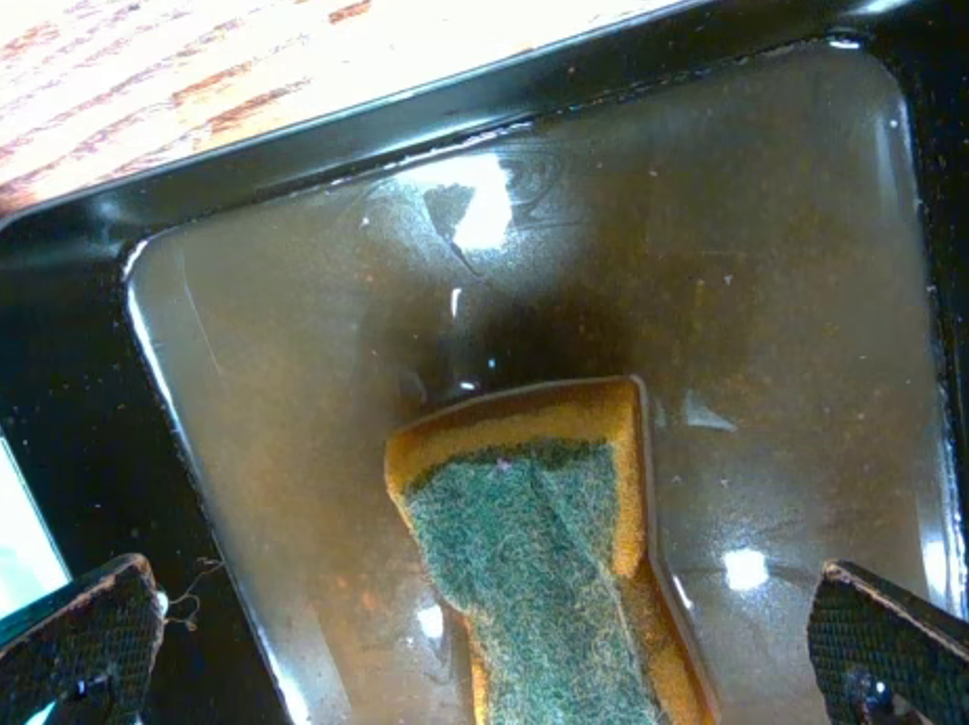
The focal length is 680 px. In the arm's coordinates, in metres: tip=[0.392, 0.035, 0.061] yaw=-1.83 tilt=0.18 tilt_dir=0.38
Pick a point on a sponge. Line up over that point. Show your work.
Sponge: pixel (517, 470)
Where the gripper would land: (500, 482)
Gap right in the picture ≈ 0.003 m
Gap up in the picture ≈ 0.003 m
Picture right, in the arm's axes = (cos(yaw), sin(yaw)) = (cos(-1.83), sin(-1.83)) = (-0.256, -0.967)
Picture up, in the arm's axes = (-sin(yaw), cos(yaw)) = (0.967, -0.256)
Move = gap right × picture right + gap up × picture up = 0.003 × (-0.256, -0.967) + 0.003 × (0.967, -0.256) = (0.002, -0.004) m
New position = tip + move = (0.392, 0.035) + (0.002, -0.004) = (0.394, 0.031) m
Distance to move = √(0.002² + (-0.004)²) = 0.004 m
Lined up already (within 0.02 m)? 0.004 < 0.02, so yes
